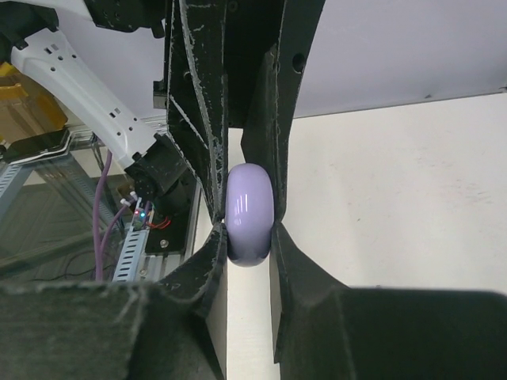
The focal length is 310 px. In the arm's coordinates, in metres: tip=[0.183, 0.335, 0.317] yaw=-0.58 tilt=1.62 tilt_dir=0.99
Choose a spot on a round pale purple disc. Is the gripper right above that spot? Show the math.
Round pale purple disc: pixel (249, 201)
Going straight down, the gripper lands at: (251, 228)
Offset right in the picture ≈ 0.002 m
Offset up in the picture ≈ -0.003 m
Picture right, in the arm's axes = (cos(yaw), sin(yaw)) = (cos(-0.58), sin(-0.58)) = (0.836, -0.548)
Picture up, in the arm's axes = (-sin(yaw), cos(yaw)) = (0.548, 0.836)
Move = offset right · picture right + offset up · picture up = 0.002 · (0.836, -0.548) + (-0.003) · (0.548, 0.836) = (0.000, -0.004) m
Target = tip + move = (0.183, 0.335) + (0.000, -0.004) = (0.183, 0.331) m
Distance to move = √(0.000² + (-0.004)²) = 0.004 m
Lined up (within 0.02 m)? 0.004 < 0.02, so yes
